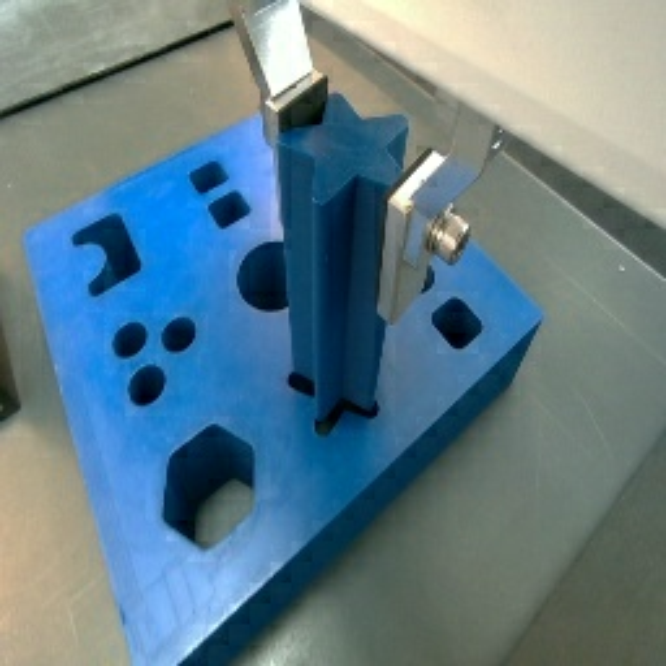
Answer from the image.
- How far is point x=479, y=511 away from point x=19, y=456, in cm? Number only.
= 27.8
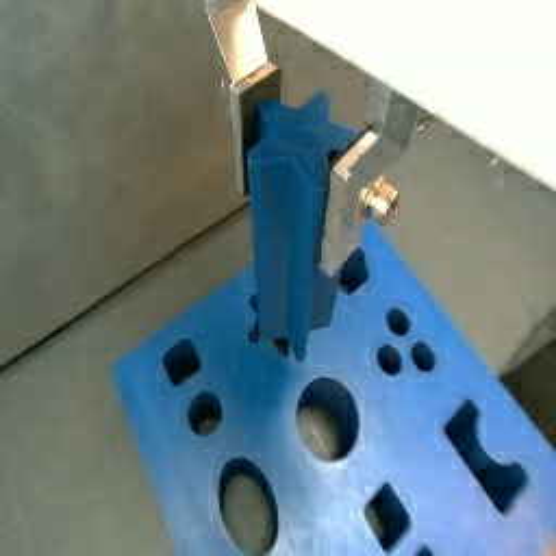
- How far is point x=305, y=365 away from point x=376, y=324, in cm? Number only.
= 6.4
